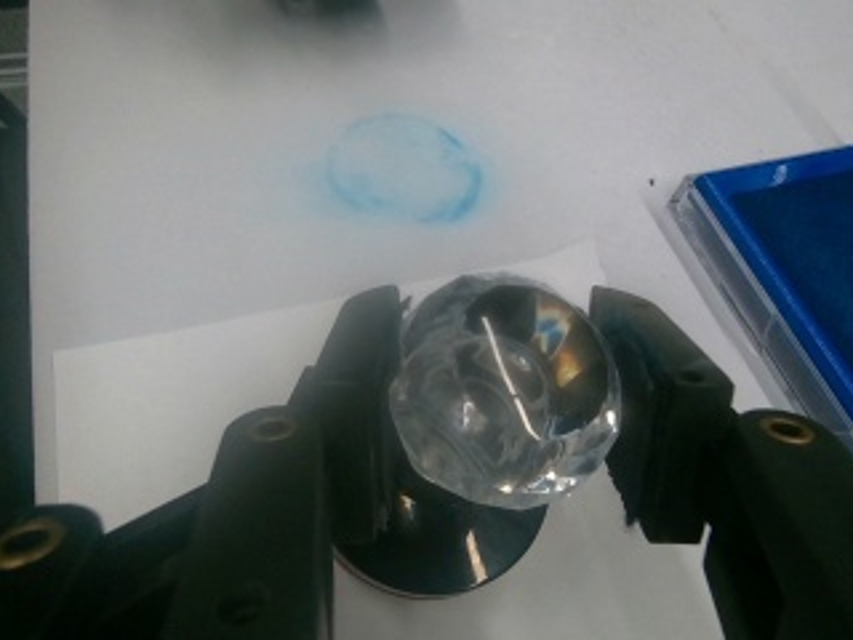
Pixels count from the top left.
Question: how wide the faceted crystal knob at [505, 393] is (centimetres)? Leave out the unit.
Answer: 3.3

